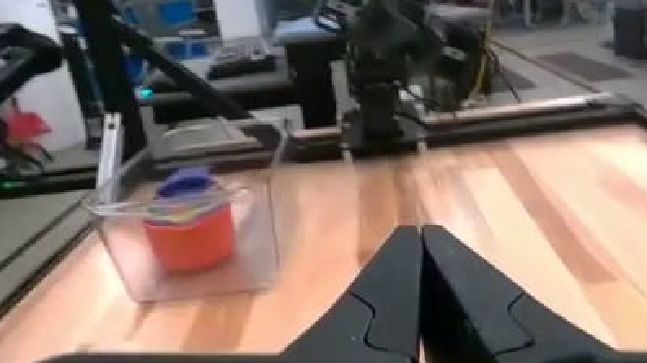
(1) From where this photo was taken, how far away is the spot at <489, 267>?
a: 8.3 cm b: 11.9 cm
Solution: a
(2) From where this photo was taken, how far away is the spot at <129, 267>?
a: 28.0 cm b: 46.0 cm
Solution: b
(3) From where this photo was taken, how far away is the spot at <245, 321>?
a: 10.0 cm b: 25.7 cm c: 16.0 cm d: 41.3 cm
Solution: d
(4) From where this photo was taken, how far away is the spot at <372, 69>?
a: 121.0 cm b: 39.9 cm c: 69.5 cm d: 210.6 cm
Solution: c
